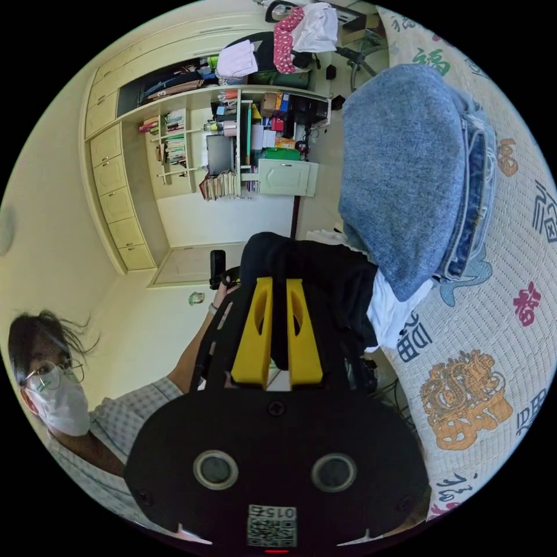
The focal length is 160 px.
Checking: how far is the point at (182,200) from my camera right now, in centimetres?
The depth is 202.8 centimetres.

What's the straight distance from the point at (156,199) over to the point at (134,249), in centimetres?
They're about 82.3 centimetres apart.

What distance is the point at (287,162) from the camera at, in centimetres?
That's 149.0 centimetres.

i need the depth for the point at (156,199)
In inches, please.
74.6 inches.

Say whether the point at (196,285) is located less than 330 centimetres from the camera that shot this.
yes

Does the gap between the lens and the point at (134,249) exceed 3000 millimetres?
no

